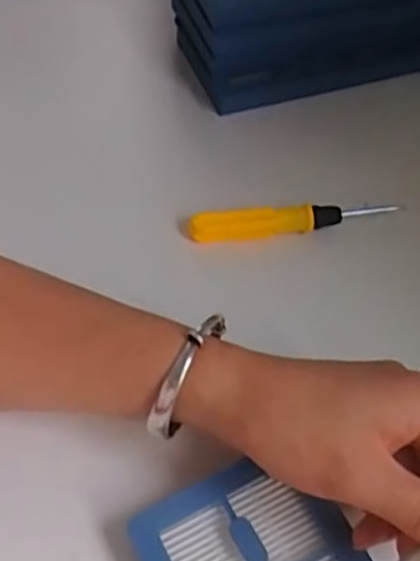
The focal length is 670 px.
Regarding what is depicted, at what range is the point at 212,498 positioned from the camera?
29.9 cm

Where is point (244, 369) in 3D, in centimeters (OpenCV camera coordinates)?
(1.4, 3.7, 27.9)

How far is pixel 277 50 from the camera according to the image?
439 mm

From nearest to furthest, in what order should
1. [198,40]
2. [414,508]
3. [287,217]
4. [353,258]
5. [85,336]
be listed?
[414,508], [85,336], [287,217], [198,40], [353,258]

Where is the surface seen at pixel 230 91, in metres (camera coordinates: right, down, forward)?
(0.014, -0.126, 0.449)

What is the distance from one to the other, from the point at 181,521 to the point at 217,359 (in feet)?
0.248

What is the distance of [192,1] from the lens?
43.1cm

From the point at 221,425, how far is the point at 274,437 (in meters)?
0.023

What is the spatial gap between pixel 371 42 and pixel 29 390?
0.327 metres

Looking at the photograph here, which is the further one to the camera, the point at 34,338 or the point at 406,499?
the point at 34,338

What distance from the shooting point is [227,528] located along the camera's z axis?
29.1 cm

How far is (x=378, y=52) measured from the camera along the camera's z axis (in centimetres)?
46.8

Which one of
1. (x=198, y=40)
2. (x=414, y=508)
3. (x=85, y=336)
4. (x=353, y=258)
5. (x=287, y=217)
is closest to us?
(x=414, y=508)

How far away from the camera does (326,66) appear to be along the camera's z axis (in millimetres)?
459

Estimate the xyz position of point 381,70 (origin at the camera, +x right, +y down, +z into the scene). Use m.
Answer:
(0.121, -0.148, 0.477)

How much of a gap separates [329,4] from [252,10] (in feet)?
0.172

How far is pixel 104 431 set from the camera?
1.075ft

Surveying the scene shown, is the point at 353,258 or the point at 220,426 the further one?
the point at 353,258

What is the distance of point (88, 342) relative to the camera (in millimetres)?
289

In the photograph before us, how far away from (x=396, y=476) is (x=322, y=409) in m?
0.037

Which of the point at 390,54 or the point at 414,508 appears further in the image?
the point at 390,54

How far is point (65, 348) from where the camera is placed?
0.288 m

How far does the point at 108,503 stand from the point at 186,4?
0.310 m
